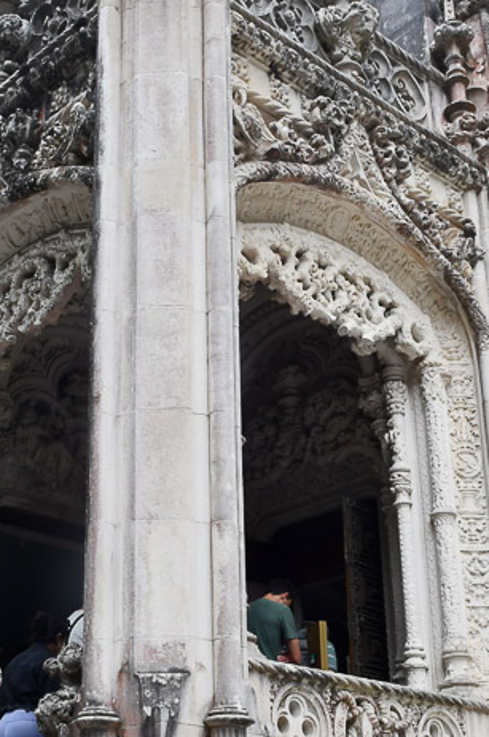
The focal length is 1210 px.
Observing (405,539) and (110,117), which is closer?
(110,117)

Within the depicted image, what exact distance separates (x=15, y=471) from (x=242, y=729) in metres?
6.19

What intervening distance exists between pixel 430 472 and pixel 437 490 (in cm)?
16

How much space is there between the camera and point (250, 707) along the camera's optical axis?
6385mm

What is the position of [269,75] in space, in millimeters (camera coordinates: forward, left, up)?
(9214, -181, 2167)

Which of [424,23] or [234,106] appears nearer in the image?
[234,106]

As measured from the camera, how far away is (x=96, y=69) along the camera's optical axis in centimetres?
811

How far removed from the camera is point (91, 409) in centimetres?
684

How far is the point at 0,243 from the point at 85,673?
180 inches

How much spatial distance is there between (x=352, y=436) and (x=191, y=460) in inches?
236

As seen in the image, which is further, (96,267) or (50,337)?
(50,337)

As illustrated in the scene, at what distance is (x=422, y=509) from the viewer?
9.60m

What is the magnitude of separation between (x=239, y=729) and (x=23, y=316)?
4476 mm

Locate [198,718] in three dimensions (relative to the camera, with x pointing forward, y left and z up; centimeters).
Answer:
(605, 23, -177)

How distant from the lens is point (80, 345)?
37.8 feet

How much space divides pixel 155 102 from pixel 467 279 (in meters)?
3.76

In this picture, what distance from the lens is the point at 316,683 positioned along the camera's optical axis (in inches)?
290

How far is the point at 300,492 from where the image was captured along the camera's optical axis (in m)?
12.9

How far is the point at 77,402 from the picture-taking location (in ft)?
39.7

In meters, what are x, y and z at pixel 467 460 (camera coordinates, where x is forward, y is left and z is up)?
(9.83, -1.77, -0.74)

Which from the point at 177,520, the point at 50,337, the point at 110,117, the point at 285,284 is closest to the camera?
the point at 177,520

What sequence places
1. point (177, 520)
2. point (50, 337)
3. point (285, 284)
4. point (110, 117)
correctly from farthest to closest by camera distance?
point (50, 337) → point (285, 284) → point (110, 117) → point (177, 520)

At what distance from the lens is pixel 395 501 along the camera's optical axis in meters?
9.70
